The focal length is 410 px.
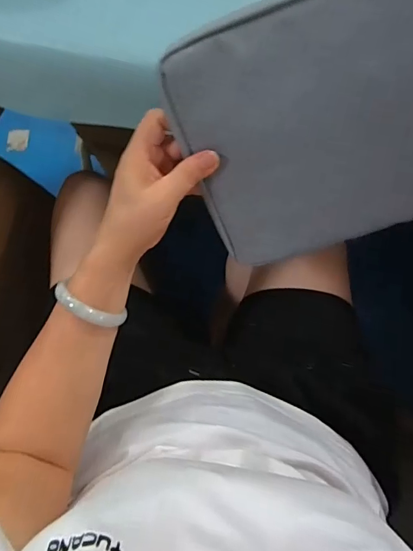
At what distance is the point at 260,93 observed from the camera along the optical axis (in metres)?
0.282

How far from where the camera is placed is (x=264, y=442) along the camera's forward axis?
0.395m

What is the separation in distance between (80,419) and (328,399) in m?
0.267

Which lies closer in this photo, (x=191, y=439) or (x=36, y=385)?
(x=36, y=385)

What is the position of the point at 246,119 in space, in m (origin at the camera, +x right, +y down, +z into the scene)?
(0.031, -0.121, 0.295)

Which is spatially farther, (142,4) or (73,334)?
(142,4)

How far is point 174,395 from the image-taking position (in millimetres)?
450

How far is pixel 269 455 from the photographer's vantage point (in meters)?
0.378

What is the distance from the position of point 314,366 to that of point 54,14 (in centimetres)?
48.8

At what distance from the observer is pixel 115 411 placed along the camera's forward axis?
46.5cm

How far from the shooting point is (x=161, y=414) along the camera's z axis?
433 mm

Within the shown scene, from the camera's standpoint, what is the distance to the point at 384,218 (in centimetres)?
35.8

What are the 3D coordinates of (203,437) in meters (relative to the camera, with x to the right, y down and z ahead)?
(-0.002, 0.138, 0.401)

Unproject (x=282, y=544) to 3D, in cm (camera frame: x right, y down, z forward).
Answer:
(4.3, 14.5, 26.2)

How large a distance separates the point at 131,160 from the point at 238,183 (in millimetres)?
90

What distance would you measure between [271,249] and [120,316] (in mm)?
150

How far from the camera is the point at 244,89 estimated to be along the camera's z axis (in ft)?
0.919

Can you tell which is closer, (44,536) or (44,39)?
(44,536)

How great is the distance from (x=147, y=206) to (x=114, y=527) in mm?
203

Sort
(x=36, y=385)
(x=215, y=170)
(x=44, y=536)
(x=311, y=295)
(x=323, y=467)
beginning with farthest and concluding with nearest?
1. (x=311, y=295)
2. (x=323, y=467)
3. (x=36, y=385)
4. (x=215, y=170)
5. (x=44, y=536)

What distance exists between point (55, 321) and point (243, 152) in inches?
8.51

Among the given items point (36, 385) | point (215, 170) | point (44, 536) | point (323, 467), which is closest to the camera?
point (44, 536)

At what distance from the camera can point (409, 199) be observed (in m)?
0.350
